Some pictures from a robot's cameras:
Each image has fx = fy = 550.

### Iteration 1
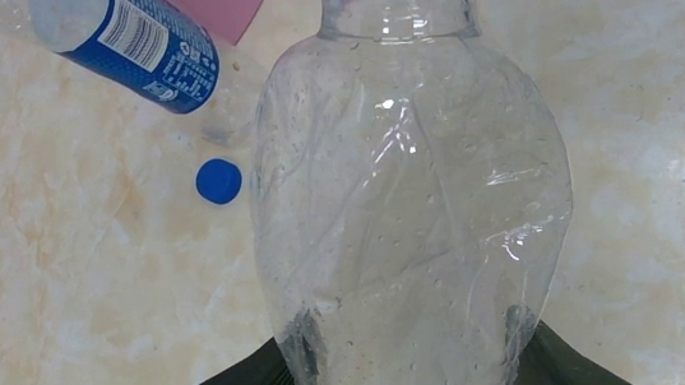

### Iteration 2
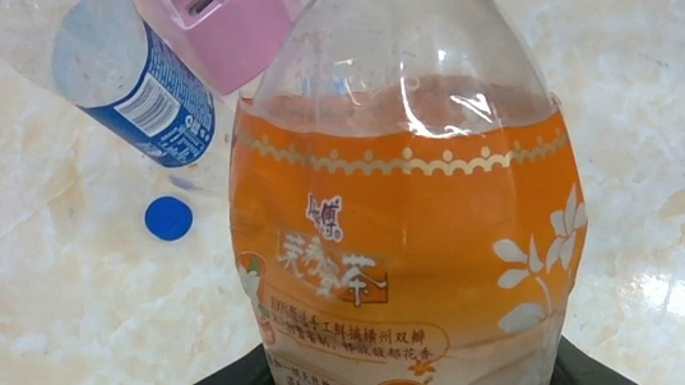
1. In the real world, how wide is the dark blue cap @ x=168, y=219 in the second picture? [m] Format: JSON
{"estimate_m": 0.032}
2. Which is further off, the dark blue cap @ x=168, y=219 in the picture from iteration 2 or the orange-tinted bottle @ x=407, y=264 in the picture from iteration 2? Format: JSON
{"estimate": "dark blue cap"}
